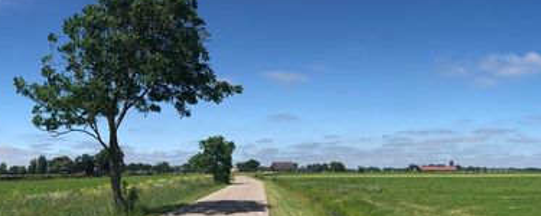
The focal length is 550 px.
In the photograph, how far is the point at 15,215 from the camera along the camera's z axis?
865 inches

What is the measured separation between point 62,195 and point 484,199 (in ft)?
104

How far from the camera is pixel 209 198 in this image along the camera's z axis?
4251cm

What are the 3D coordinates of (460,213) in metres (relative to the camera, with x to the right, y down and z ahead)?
(11.19, 6.25, 31.15)

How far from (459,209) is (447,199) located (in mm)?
10398

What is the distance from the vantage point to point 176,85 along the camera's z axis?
31194 millimetres

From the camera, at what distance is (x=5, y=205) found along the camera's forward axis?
26908mm

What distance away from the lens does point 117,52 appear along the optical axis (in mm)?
28986

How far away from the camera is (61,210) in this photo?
24.5 meters

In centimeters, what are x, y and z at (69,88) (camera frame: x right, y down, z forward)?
(-975, -86, 2718)

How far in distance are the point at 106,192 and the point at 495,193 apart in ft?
115

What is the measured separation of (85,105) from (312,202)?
66.2 ft

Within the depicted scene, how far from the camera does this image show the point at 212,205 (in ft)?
109

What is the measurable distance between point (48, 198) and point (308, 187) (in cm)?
4011

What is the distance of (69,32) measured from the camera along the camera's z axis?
2929cm

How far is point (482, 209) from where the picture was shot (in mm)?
33297

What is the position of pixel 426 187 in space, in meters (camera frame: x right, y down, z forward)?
(19.54, 10.10, 66.94)
